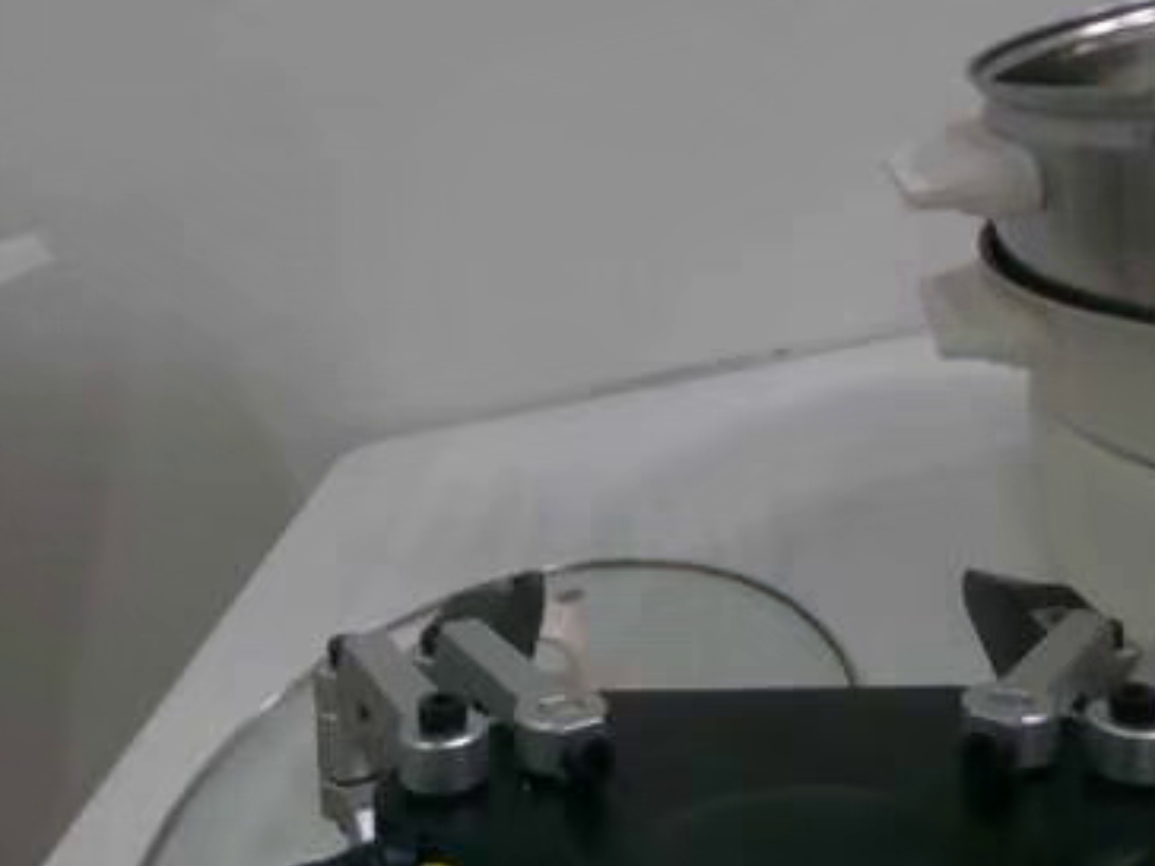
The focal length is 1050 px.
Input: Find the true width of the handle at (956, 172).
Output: about 54 mm
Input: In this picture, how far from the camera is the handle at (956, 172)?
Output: about 365 mm
